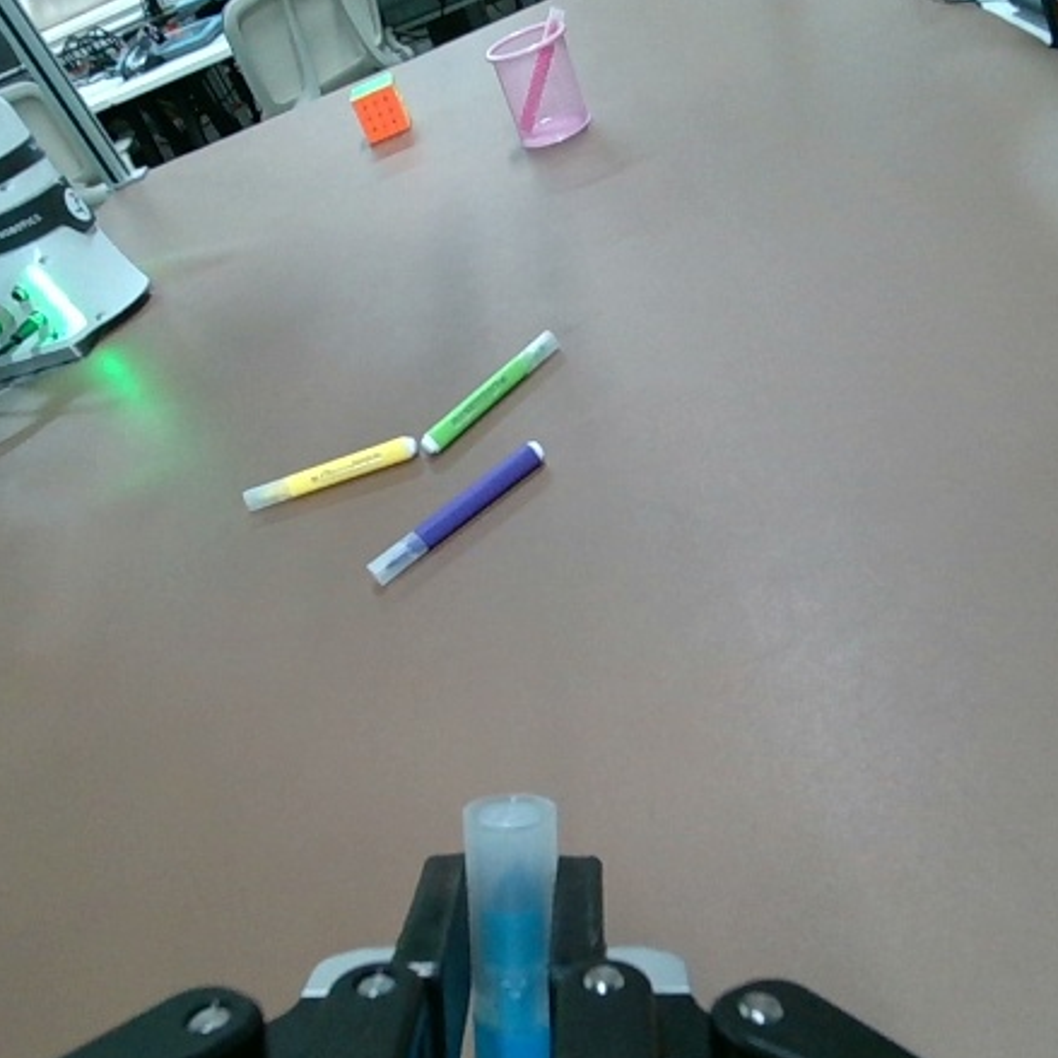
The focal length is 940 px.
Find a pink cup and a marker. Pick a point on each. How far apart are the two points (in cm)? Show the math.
Pink cup: pixel (533, 68), depth ≈ 96.6 cm
Marker: pixel (524, 461), depth ≈ 58.4 cm
Offset in the image plane ≈ 45.4 cm
Depth offset = 96.6 - 58.4 = 38.2 cm
Distance = √(offset in the image plane² + depth offset²) = √(45.4² + 38.2²) = 59.3 cm
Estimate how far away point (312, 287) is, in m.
0.947
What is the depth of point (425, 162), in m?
1.122
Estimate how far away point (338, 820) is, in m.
0.442
